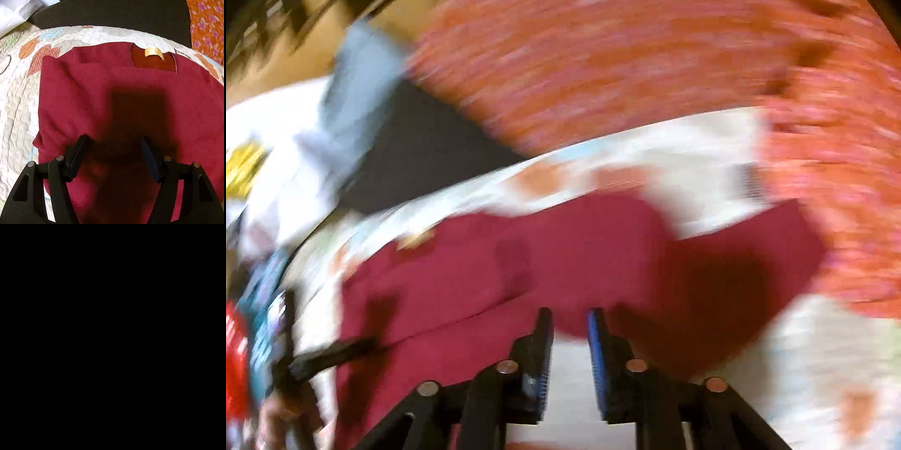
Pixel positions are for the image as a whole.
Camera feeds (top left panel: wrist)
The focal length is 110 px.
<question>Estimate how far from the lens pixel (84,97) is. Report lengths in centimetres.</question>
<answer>It's 13 cm away.</answer>
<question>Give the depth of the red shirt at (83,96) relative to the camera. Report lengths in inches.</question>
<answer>5 in from the camera.</answer>
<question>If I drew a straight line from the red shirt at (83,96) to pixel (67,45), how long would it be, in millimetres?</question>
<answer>roughly 165 mm</answer>
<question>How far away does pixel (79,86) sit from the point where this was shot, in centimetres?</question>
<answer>Maybe 13 cm.</answer>
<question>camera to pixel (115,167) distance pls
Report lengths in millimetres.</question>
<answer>Roughly 114 mm.</answer>
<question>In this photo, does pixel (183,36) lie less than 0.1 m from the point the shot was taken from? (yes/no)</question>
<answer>no</answer>
